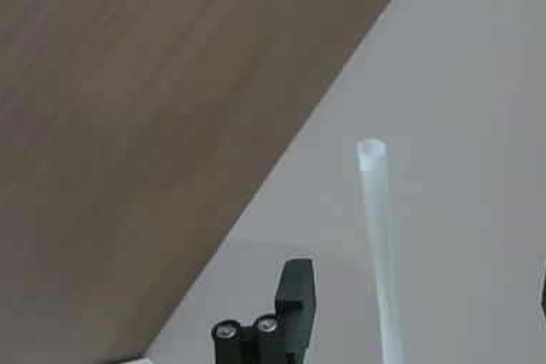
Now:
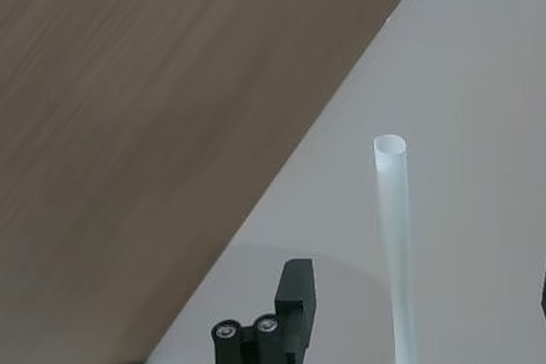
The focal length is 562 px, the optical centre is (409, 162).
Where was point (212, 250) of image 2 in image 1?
[208, 246]
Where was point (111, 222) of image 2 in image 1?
[110, 219]
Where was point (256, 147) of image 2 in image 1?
[251, 145]
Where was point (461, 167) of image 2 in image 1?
[451, 163]
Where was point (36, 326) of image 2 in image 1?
[38, 320]
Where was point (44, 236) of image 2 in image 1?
[46, 233]
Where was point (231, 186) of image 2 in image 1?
[226, 184]
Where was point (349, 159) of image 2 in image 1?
[341, 156]
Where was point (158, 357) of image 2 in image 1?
[156, 351]
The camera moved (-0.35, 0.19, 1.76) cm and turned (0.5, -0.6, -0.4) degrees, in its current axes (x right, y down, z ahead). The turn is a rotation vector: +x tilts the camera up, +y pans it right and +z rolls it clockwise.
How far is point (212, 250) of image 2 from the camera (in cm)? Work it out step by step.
Match in image 1: (208, 246)
Lens distortion: small
With the camera's turn undone = (208, 246) rotated by (-0.5, 0.6, 0.4) degrees = (214, 249)
Disparity in x = 214 - 212 = 2 px, too small to triangulate
Depth by eye ≈ 72.5 cm
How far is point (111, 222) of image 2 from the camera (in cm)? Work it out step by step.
Match in image 1: (110, 219)
Lens distortion: small
With the camera's turn undone = (110, 219) rotated by (-0.5, 0.6, 0.4) degrees = (117, 222)
Disparity in x = 117 - 111 = 6 px, too small to triangulate
Depth by eye ≈ 51.0 cm
